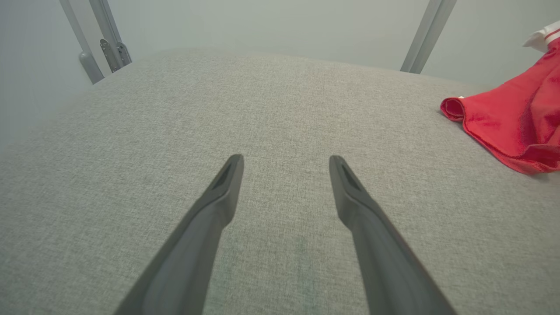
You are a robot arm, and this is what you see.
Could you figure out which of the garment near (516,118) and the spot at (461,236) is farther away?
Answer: garment near (516,118)
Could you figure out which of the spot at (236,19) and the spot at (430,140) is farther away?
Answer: spot at (236,19)
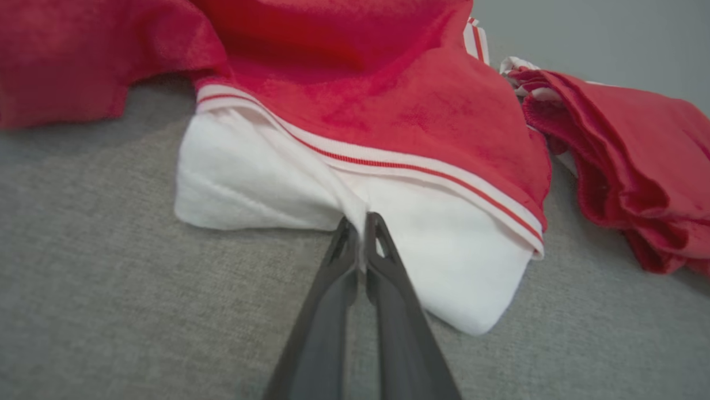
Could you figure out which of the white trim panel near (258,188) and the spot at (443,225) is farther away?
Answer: spot at (443,225)
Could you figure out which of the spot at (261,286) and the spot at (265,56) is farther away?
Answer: spot at (265,56)
